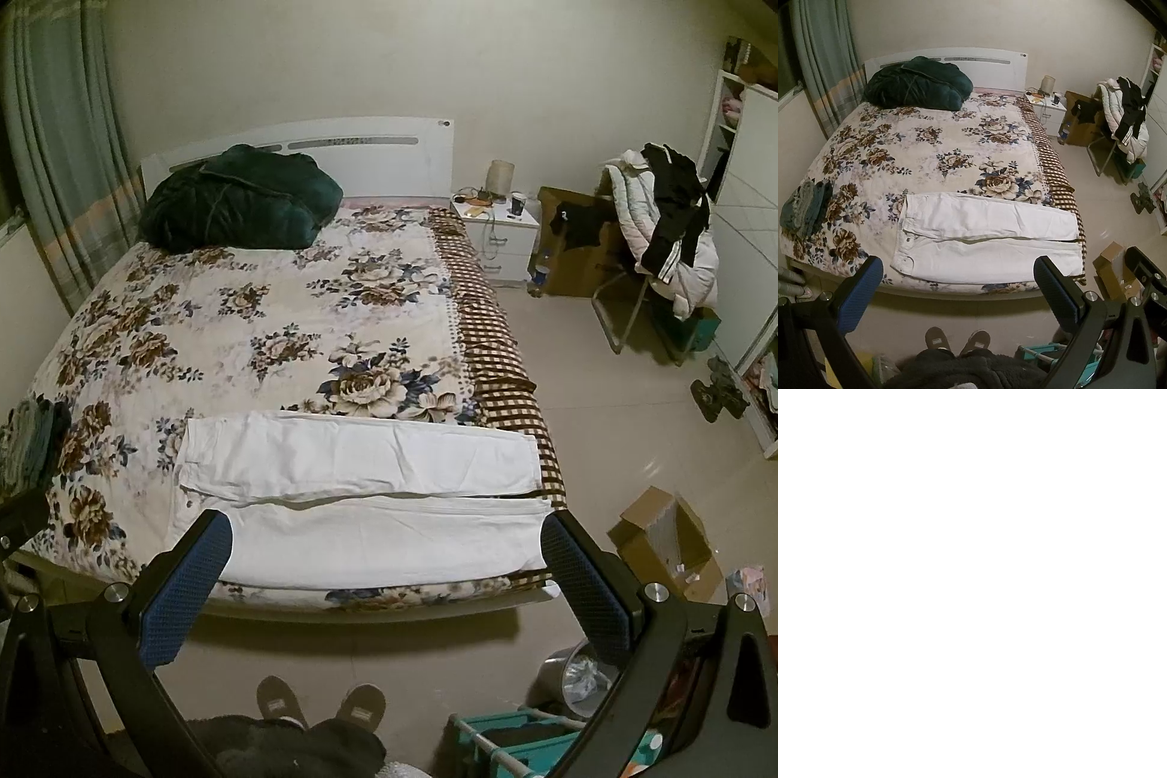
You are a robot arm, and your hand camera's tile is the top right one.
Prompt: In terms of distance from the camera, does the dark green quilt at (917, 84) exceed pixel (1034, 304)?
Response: Yes.

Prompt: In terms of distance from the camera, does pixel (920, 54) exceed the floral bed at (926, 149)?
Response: Yes.

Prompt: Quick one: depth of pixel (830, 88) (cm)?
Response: 139.9 centimeters.

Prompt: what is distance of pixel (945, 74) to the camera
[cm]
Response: 172.3 centimeters.

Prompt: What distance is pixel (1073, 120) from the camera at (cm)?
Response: 218.9 centimeters.

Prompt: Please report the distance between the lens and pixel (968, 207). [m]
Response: 1.031 meters.

